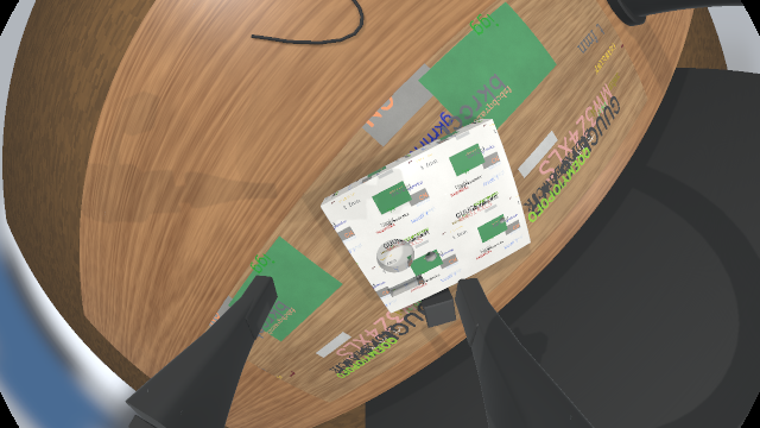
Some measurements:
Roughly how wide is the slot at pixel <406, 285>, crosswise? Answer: roughly 0.011 m
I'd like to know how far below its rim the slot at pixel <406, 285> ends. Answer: roughly 0.012 m
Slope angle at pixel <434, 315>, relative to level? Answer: roughly 1°
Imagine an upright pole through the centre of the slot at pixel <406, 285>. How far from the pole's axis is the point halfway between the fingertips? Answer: roughly 0.086 m
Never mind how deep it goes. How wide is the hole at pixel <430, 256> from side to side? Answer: roughly 0.010 m
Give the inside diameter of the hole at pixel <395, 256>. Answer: roughly 0.035 m
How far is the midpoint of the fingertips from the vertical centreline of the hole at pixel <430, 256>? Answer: roughly 0.074 m
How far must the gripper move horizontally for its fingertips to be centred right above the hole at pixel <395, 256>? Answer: roughly 0.051 m
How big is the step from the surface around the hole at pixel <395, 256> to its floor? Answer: roughly 0.011 m
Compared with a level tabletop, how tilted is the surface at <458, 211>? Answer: roughly 0°
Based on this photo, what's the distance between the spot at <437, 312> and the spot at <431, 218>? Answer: roughly 0.101 m
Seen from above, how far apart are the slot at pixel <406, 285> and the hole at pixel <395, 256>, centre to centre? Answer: roughly 0.035 m
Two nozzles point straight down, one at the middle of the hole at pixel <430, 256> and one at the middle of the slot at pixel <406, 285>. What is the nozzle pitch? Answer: roughly 0.038 m
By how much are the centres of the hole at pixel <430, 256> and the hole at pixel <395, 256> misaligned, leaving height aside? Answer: roughly 0.032 m
